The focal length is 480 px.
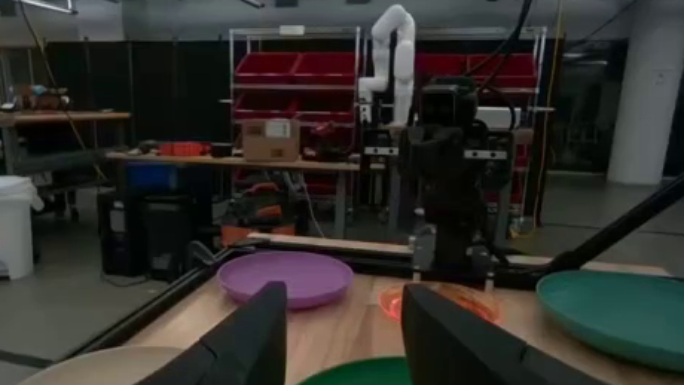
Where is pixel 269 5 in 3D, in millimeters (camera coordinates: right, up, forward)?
(-685, 1746, 4591)

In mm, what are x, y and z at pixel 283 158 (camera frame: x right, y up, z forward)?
(-349, 197, 2825)

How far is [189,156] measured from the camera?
117.51 inches

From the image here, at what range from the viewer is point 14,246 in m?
2.791

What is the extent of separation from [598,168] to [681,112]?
85.9cm

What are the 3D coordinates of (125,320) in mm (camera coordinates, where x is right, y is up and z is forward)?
(-255, -150, 541)

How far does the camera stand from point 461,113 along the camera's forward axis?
0.628 metres

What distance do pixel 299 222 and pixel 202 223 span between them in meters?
0.632

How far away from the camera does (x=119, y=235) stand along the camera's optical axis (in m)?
2.932

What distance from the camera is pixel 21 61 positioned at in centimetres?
453.8

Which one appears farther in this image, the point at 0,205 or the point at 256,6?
the point at 256,6

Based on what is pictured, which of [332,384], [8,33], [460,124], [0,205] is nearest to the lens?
[332,384]

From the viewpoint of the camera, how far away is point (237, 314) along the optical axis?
0.085 metres

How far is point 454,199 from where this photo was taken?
715 millimetres

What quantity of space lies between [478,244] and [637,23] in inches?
191.58

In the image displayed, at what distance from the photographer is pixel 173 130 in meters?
4.368

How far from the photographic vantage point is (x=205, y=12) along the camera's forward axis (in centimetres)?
459.1

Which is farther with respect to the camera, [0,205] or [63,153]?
[63,153]

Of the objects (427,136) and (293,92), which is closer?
(427,136)

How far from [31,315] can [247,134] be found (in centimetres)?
149.1

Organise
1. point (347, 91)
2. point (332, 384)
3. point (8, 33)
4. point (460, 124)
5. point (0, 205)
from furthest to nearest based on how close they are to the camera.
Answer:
point (8, 33) → point (347, 91) → point (0, 205) → point (460, 124) → point (332, 384)

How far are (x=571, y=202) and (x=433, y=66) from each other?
1968 mm

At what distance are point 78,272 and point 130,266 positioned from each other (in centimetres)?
35.5
